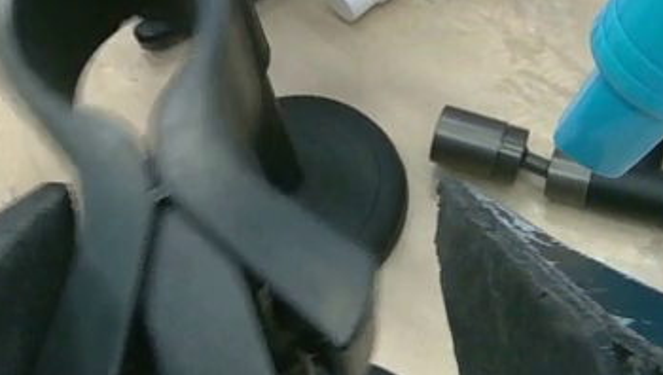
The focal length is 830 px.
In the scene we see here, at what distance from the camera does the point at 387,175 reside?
394 millimetres

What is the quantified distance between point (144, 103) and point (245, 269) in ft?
1.165

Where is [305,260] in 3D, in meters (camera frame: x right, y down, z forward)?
(-0.004, 0.010, 0.115)

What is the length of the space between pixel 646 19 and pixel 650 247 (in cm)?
23.4

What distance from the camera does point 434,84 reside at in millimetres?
430

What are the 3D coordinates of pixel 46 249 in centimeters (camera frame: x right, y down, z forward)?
(-4.3, 0.9, 12.2)

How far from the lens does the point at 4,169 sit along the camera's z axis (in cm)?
44.2

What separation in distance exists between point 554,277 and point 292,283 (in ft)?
0.111

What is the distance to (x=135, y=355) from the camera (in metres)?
0.115

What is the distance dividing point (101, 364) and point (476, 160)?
11.26 inches

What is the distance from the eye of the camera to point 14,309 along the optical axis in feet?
0.353

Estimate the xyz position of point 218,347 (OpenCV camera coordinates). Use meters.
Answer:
(-0.016, 0.021, 0.113)

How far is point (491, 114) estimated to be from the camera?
416mm

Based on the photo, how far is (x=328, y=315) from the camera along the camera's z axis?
113 mm

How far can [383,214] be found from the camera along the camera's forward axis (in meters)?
0.384

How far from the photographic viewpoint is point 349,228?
380mm
